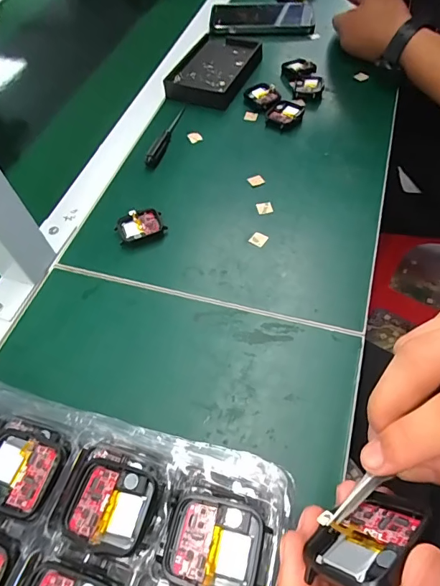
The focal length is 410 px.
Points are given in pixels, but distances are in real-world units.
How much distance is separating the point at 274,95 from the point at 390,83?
15.2cm

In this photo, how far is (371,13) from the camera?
54.4 centimetres

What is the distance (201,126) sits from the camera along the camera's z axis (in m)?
0.506

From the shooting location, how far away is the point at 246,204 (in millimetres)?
433

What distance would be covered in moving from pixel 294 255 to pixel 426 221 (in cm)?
44.4

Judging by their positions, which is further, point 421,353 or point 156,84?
point 156,84

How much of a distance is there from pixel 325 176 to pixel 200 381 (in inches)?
10.75

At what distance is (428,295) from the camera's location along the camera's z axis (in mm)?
1238

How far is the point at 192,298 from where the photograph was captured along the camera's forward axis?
0.370 m

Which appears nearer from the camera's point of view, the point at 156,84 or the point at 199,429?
the point at 199,429

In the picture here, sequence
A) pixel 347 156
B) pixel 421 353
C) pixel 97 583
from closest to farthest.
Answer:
pixel 421 353 → pixel 97 583 → pixel 347 156

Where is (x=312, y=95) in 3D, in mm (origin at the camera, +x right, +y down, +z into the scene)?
(120, -256, 524)

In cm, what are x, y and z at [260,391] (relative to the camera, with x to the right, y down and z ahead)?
(3.2, 7.7, 31.8)

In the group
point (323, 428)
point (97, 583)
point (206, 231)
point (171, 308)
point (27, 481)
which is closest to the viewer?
point (97, 583)

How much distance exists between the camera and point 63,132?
4.888ft

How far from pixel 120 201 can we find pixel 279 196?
17.2cm

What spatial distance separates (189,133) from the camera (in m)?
0.499

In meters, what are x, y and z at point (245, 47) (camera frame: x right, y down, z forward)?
(0.036, -0.347, 0.576)

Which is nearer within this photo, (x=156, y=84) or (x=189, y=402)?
(x=189, y=402)

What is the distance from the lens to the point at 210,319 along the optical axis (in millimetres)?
355

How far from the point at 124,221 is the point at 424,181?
0.512m

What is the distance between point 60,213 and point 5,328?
141mm

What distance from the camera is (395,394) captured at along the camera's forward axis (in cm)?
16.6
